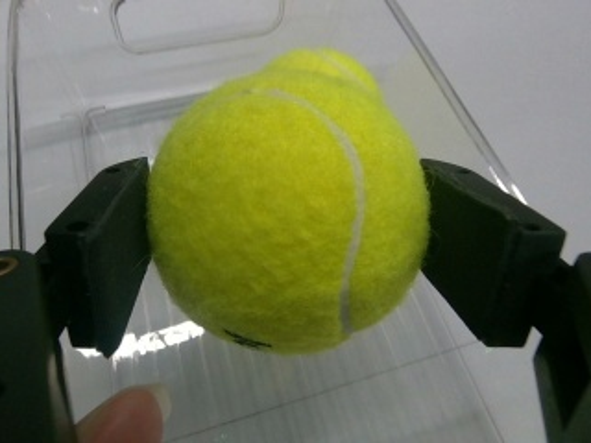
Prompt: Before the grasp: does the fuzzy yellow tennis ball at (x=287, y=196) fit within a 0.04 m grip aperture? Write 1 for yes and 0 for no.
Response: 0

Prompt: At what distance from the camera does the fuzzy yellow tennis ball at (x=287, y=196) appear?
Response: about 0.080 m

